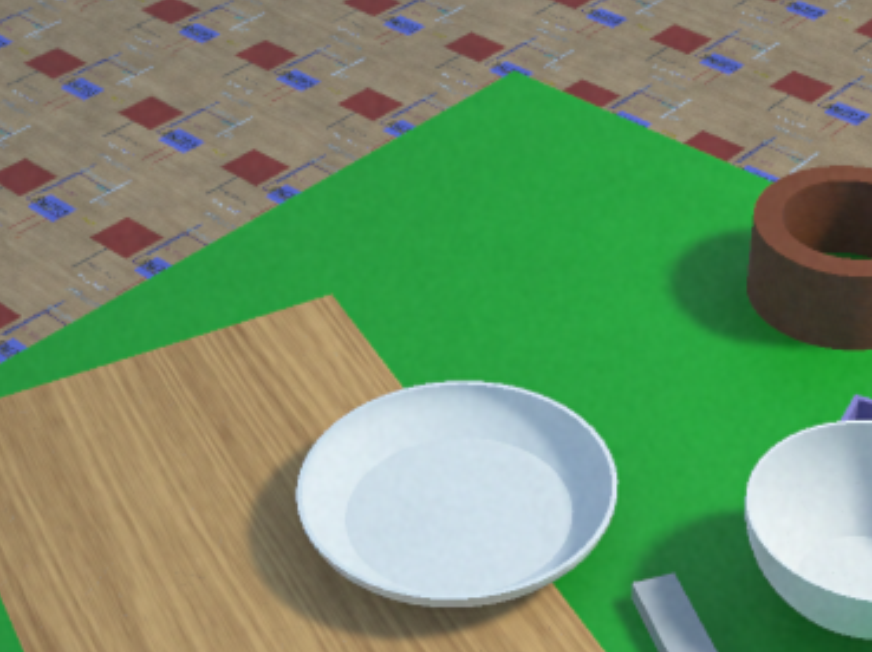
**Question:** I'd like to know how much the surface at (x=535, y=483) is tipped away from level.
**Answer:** 0 degrees.

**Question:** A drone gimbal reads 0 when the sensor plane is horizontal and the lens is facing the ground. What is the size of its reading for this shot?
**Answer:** 53 degrees.

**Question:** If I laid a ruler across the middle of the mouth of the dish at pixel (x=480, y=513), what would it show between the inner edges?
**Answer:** 14.5 centimeters.

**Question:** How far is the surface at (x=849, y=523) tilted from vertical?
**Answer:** 47 degrees.

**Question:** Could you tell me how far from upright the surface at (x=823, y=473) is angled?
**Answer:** 25 degrees.

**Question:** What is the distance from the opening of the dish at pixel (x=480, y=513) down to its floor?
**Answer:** 1.9 centimeters.

